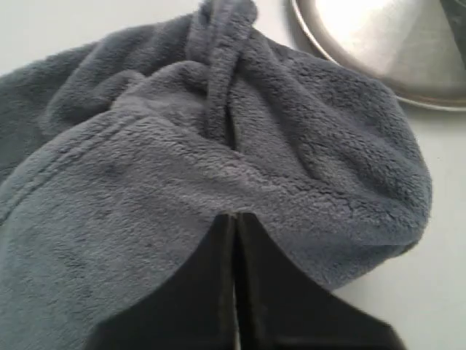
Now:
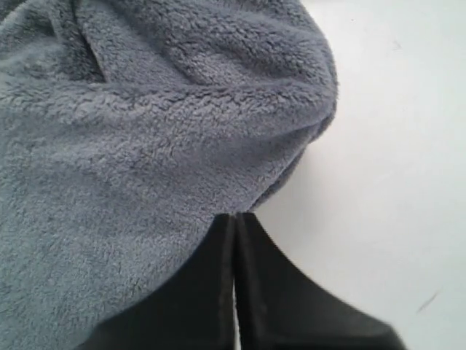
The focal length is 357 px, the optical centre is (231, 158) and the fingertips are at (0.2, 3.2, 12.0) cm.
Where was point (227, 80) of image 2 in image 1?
[341, 184]
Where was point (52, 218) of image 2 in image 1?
[150, 245]
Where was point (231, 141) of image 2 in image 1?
[334, 237]
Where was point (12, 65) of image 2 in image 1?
[159, 108]
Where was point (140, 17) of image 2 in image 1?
[287, 113]
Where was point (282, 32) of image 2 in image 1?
[400, 162]
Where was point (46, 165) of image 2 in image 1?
[171, 202]
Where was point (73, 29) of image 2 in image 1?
[224, 100]
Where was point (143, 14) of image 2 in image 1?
[290, 112]
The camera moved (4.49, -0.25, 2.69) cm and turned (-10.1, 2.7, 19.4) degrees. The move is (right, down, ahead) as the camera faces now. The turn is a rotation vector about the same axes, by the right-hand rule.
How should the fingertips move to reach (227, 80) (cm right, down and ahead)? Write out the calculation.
In image 1: (341, 184)
Lens distortion: small
With the camera's turn undone = (341, 184) rotated by (10.1, -2.7, -19.4) degrees = (316, 87)
Disparity in x = 316 - 227 = 89 px
Pixels from centre = 316 - 231 = 85 px
Depth = (focal length × move right - pixels from centre × move ahead) / disparity = (357 × 4.49 - 85 × 2.69) / 89 = (1602.93 - 228.65) / 89 = 1374.28 / 89 = 15.4 cm
Right of the camera = (x - centre x) × depth / focal length = (227 - 231) × 15.4 / 357 = -0.2 cm
Down from the camera = (y - centre y) × depth / focal length = (80 - 158) × 15.4 / 357 = -3.4 cm
From the fingertips = (right, down, depth) - fingertips = (-0.2, -3.4, 15.4) - (0.2, 3.2, 12.0) = (-0.4, -6.6, 3.4) cm
Between the fingers? no
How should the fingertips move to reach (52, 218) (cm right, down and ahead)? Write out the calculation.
In image 1: (150, 245)
Lens distortion: small
With the camera's turn undone = (150, 245) rotated by (10.1, -2.7, -19.4) degrees = (158, 206)
Disparity in x = 158 - 52 = 106 px
Pixels from centre = 158 - 231 = -73 px
Depth = (focal length × move right - pixels from centre × move ahead) / disparity = (357 × 4.49 - (-73) × 2.69) / 106 = (1602.93 - (-196.37)) / 106 = 1799.3 / 106 = 17.0 cm
Right of the camera = (x - centre x) × depth / focal length = (52 - 231) × 17.0 / 357 = -8.5 cm
Down from the camera = (y - centre y) × depth / focal length = (218 - 158) × 17.0 / 357 = 2.9 cm
From the fingertips = (right, down, depth) - fingertips = (-8.5, 2.9, 17.0) - (0.2, 3.2, 12.0) = (-8.7, -0.3, 5.0) cm
Between the fingers? no
